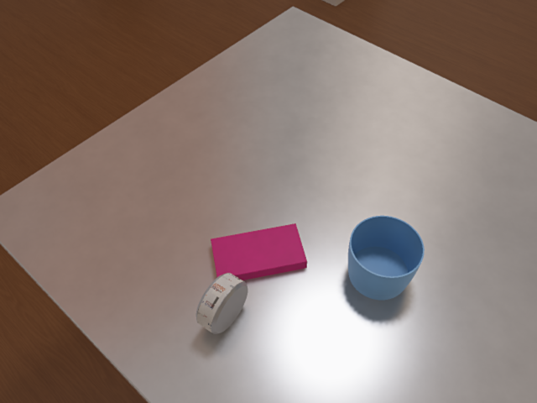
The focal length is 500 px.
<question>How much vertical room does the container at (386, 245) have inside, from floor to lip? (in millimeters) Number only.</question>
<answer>75</answer>
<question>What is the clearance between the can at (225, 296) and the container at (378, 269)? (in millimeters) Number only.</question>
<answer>157</answer>
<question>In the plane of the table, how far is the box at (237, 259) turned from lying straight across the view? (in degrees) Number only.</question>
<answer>12</answer>
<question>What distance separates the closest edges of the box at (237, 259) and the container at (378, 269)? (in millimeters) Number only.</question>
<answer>63</answer>
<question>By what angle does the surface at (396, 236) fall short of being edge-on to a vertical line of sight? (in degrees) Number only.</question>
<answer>5</answer>
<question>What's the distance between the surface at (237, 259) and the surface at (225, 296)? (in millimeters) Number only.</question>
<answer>118</answer>
